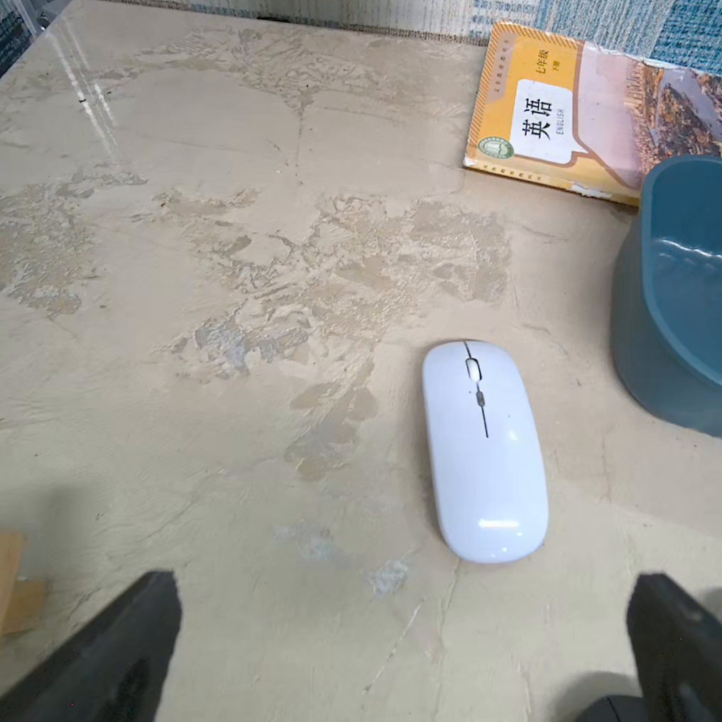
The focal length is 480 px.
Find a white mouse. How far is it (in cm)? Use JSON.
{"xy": [481, 424], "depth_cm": 23.6}
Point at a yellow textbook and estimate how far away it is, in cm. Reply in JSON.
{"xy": [585, 113], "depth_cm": 40.1}
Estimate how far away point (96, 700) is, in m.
0.071
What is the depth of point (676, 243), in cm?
33.1
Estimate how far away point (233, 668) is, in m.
0.200
